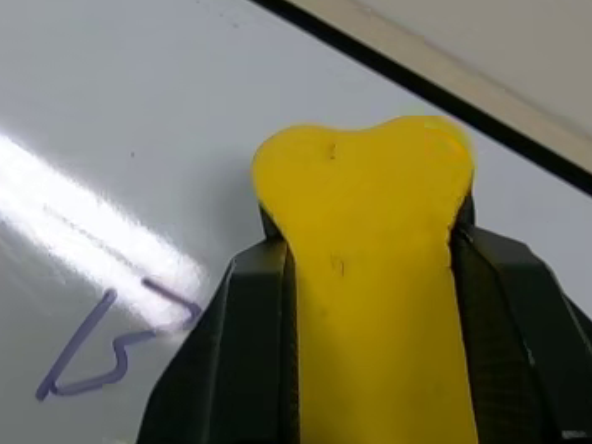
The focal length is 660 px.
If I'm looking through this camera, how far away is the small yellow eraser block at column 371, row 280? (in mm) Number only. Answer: 96
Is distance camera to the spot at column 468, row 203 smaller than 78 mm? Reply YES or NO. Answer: NO.
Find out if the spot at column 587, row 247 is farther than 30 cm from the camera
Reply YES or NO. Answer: NO.
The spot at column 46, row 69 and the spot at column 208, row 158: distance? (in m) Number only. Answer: 0.042
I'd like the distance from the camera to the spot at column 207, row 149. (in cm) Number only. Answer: 14.1
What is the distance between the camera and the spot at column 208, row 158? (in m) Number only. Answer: 0.140
